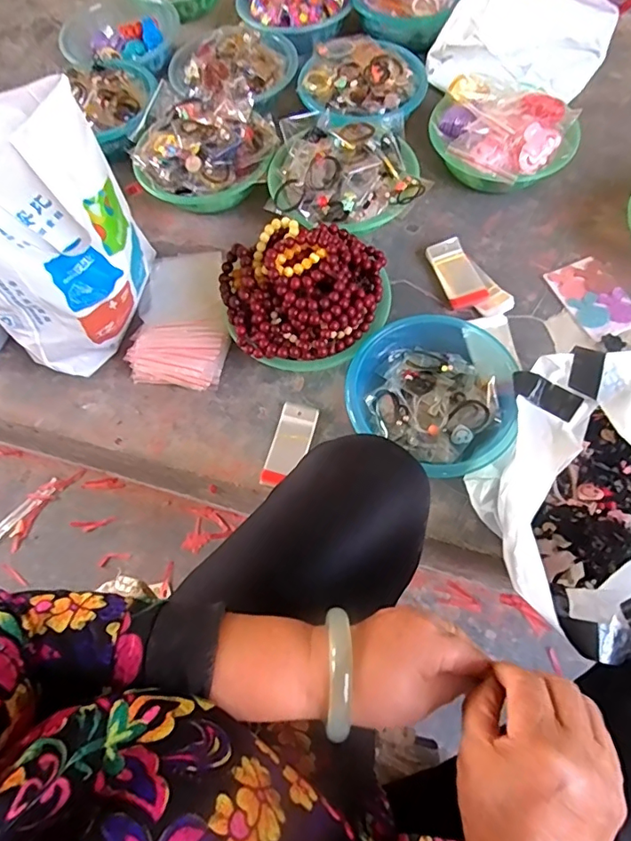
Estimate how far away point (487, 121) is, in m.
0.80
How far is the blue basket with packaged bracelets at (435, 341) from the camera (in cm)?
69.1
